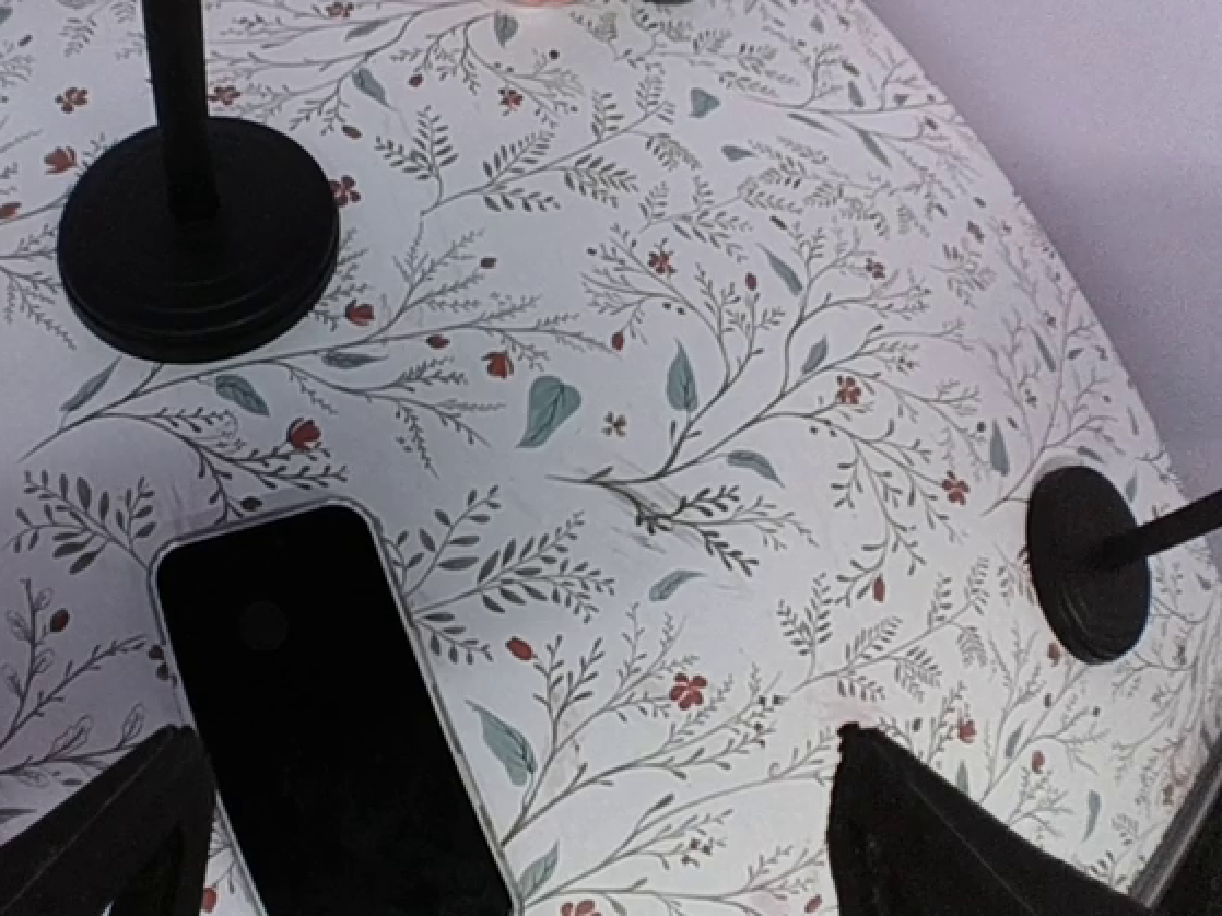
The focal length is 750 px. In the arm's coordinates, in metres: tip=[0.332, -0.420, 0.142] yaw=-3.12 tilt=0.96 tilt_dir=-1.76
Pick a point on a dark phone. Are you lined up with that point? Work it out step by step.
Dark phone: pixel (350, 807)
Where the gripper would land, going straight down: (398, 768)
Offset right in the picture ≈ -0.014 m
Offset up in the picture ≈ -0.013 m
Picture right, in the arm's axes = (cos(yaw), sin(yaw)) = (cos(-3.12), sin(-3.12)) = (-1.000, -0.022)
Picture up, in the arm's axes = (-sin(yaw), cos(yaw)) = (0.022, -1.000)
Move = offset right × picture right + offset up × picture up = -0.014 × (-1.000, -0.022) + (-0.013) × (0.022, -1.000) = (0.014, 0.013) m
Goal = tip + move = (0.332, -0.420) + (0.014, 0.013) = (0.346, -0.407) m
Length of the move = √(0.014² + 0.013²) = 0.019 m
Lined up (within 0.02 m)? 0.019 < 0.02, so yes
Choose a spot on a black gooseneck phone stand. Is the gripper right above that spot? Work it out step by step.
Black gooseneck phone stand: pixel (200, 228)
Where the gripper would land, going straight down: (398, 768)
Offset right in the picture ≈ -0.087 m
Offset up in the picture ≈ 0.177 m
Picture right, in the arm's axes = (cos(yaw), sin(yaw)) = (cos(-3.12), sin(-3.12)) = (-1.000, -0.022)
Picture up, in the arm's axes = (-sin(yaw), cos(yaw)) = (0.022, -1.000)
Move = offset right × picture right + offset up × picture up = -0.087 × (-1.000, -0.022) + 0.177 × (0.022, -1.000) = (0.091, -0.175) m
Goal = tip + move = (0.332, -0.420) + (0.091, -0.175) = (0.423, -0.595) m
Length of the move = √(0.091² + (-0.175)²) = 0.197 m
Lined up (within 0.02 m)? 0.197 ≥ 0.02, so no
